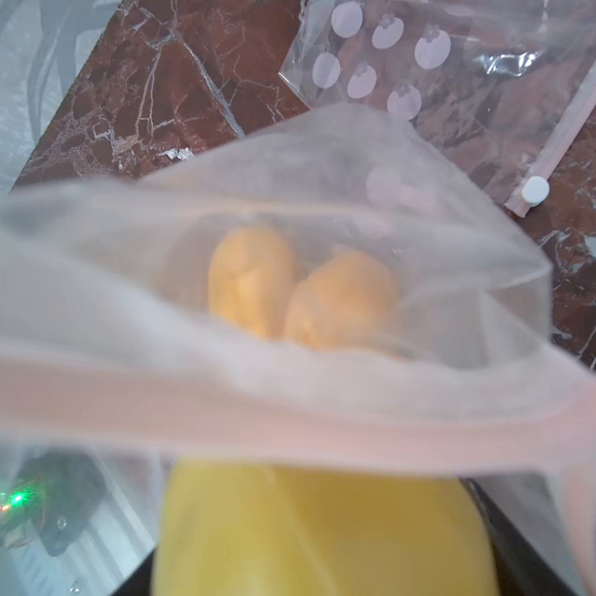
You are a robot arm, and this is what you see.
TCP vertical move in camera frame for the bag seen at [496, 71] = up
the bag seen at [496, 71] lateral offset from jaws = right 0.103 m
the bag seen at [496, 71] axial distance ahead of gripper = 0.206 m
